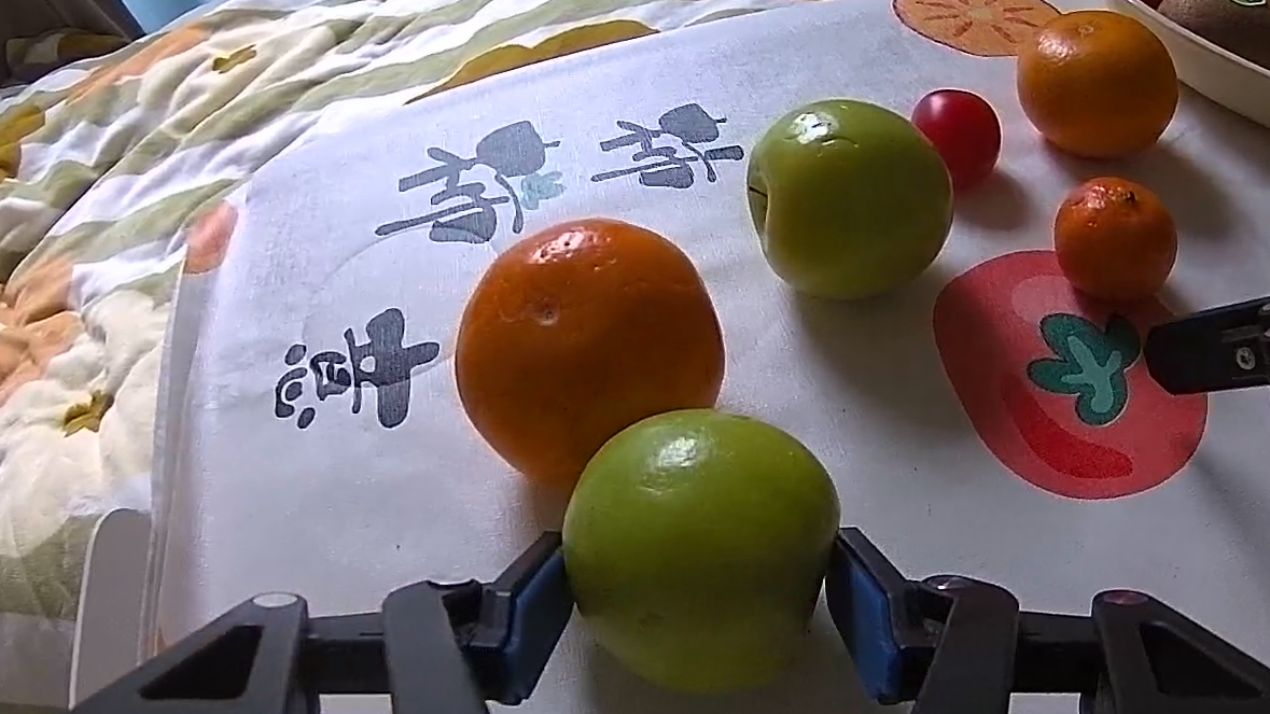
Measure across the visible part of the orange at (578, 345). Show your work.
Real size ≈ 5.9 cm
Edges: (466, 413), (698, 274)
Apparent size = √((698 - 466)² + (413 - 274)²) = 270 px
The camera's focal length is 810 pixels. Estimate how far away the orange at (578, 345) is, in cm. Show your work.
Distance from the camera = focal length · real size / apparent size = 810 · 5.9 / 270 = 17.7 cm
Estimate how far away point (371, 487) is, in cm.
19.6
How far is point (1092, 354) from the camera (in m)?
0.20
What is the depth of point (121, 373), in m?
0.53
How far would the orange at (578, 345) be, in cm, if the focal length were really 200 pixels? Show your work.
Distance from the camera = focal length · real size / apparent size = 200 · 5.9 / 270 = 4.4 cm
